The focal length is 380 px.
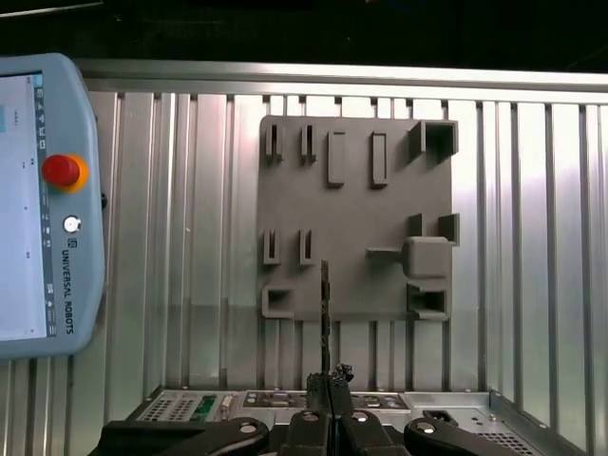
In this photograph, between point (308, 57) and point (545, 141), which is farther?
point (308, 57)

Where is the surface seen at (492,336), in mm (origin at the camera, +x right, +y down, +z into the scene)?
(206, 113, 406)

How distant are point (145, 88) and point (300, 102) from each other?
0.557ft

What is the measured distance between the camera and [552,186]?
0.417 m

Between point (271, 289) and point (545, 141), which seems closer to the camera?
point (271, 289)

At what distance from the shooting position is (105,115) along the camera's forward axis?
0.404m

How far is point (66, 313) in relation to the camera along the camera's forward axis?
0.354m

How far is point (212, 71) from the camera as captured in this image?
1.349ft

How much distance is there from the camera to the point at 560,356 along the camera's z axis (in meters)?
0.408

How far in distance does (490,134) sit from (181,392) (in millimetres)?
431

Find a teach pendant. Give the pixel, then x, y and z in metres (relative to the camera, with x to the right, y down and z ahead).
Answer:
(39, 210), at (-0.256, -0.022, 0.362)

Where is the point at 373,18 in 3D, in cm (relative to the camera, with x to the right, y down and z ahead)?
(23.7, -71.6, 124.5)

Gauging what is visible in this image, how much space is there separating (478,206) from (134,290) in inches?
15.08

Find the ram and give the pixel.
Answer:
[324, 304]

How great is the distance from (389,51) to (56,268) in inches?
47.55

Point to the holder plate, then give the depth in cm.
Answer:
(360,199), 40.2 cm

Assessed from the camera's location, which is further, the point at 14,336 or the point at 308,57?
the point at 308,57

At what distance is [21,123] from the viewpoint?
1.202 feet

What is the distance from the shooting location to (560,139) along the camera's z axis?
1.380ft

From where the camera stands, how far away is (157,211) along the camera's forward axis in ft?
1.319
